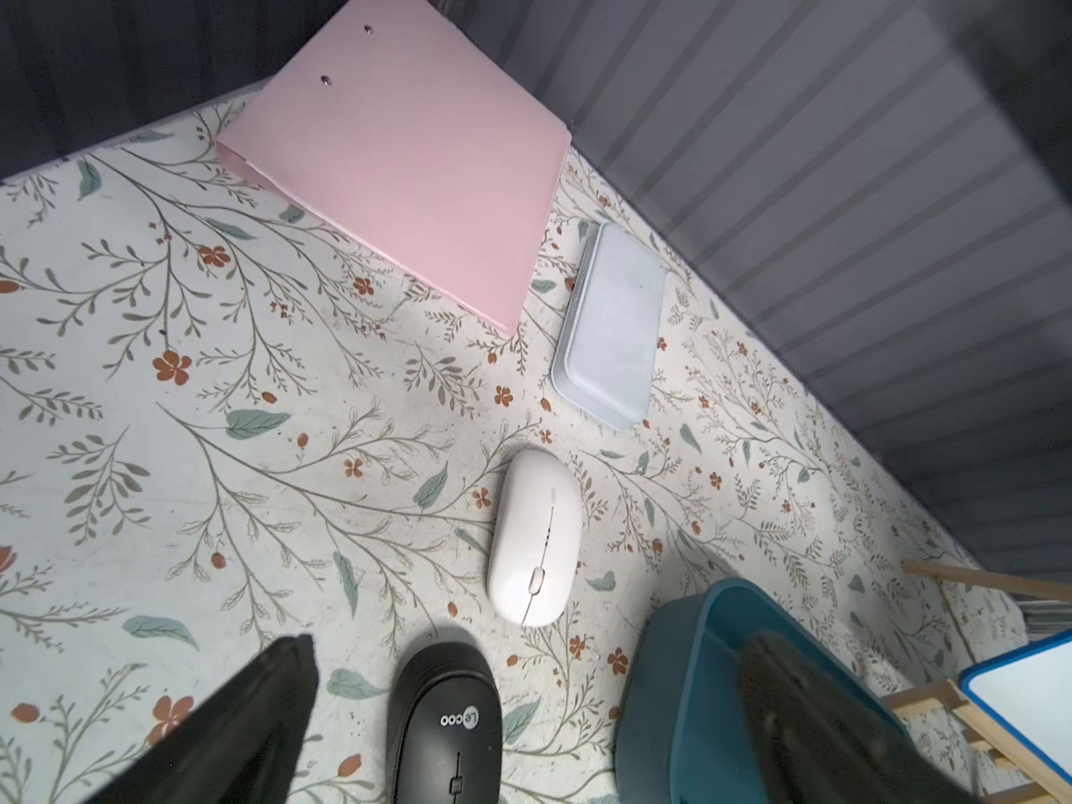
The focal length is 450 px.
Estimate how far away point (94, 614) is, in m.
0.200
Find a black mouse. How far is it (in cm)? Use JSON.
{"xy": [443, 705], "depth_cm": 22.9}
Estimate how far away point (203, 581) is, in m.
0.224
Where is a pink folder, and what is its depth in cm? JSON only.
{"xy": [390, 132], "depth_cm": 37.9}
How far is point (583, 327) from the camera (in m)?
0.386
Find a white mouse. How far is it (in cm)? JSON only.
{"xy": [542, 506], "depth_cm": 29.9}
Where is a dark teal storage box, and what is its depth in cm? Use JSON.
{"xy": [676, 744], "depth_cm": 24.4}
